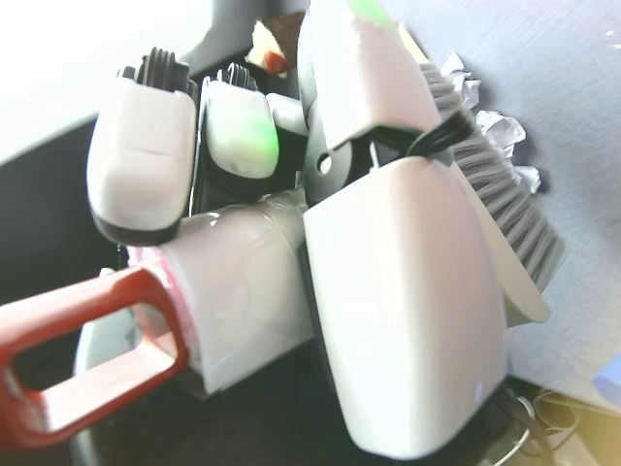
* **greater camera distance (pixel (x=601, y=96), pixel (x=512, y=73)):** pixel (x=512, y=73)
* **pixel (x=601, y=96) to pixel (x=484, y=121) straight line:** 7.1cm
* **nearest to cam (pixel (x=167, y=16)|pixel (x=484, y=121)):** pixel (x=484, y=121)
* **depth reading for pixel (x=460, y=62):** 21.8cm
* **pixel (x=461, y=40) depth estimate:** 21.1cm
